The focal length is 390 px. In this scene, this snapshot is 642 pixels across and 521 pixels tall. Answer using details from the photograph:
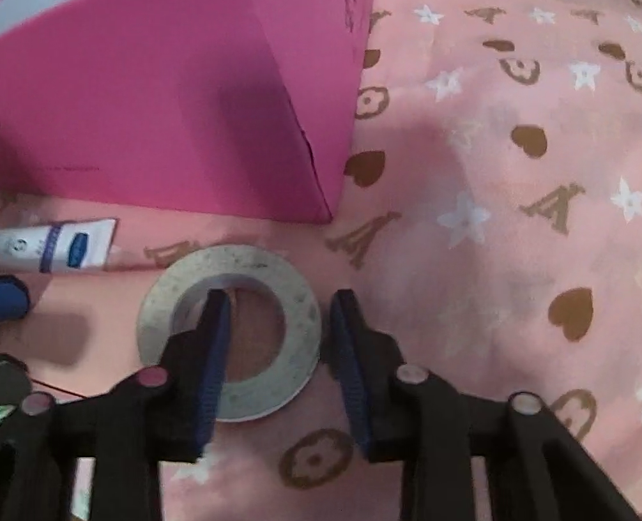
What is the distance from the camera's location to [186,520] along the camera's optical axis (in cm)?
10.3

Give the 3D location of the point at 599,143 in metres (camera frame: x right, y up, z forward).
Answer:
(0.124, 0.045, 0.135)

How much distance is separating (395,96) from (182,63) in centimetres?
11.5

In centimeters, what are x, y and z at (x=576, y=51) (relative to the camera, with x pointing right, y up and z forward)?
(15.0, 10.9, 16.5)

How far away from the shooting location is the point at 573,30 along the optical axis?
0.566 ft

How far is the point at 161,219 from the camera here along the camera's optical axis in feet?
0.540

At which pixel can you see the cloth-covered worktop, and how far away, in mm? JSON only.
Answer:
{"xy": [581, 136], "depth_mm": 138}

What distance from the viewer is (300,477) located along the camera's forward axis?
0.107 meters

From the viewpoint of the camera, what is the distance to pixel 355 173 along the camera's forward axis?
0.156 m

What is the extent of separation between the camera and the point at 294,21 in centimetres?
8.7

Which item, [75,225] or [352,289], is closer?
[352,289]

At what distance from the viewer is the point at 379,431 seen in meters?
0.073

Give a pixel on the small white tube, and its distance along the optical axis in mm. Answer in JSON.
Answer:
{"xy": [44, 244], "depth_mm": 154}

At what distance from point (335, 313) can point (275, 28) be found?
0.258 ft

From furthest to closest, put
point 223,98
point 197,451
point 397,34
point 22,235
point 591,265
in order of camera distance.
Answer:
1. point 397,34
2. point 22,235
3. point 591,265
4. point 223,98
5. point 197,451

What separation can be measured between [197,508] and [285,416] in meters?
0.044

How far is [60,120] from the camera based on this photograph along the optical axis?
11.4 centimetres

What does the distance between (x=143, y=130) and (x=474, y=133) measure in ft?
0.414

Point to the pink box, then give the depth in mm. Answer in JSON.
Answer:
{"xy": [139, 103], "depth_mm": 100}

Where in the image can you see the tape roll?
(229, 334)

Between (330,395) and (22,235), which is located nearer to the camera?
(330,395)
